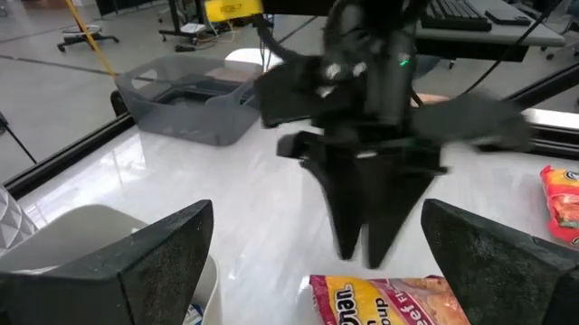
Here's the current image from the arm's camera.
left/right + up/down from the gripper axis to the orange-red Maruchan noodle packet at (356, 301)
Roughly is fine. 1 inch right / 4 inches down
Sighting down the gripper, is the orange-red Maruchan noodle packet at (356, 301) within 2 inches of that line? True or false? false
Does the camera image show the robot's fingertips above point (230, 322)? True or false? true
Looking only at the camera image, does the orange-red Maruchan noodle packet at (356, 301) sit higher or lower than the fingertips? lower
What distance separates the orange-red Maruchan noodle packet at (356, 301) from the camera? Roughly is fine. about 8 inches
